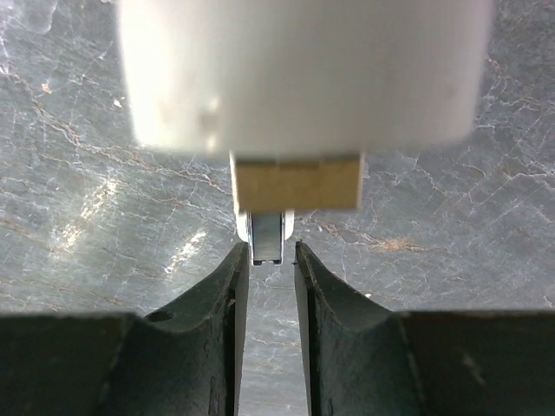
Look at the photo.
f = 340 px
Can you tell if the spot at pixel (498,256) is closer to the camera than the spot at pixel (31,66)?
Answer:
No.
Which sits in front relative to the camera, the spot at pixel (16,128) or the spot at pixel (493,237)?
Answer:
The spot at pixel (16,128), I think.
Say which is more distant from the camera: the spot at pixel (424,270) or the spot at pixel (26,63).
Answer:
The spot at pixel (424,270) is the more distant one.
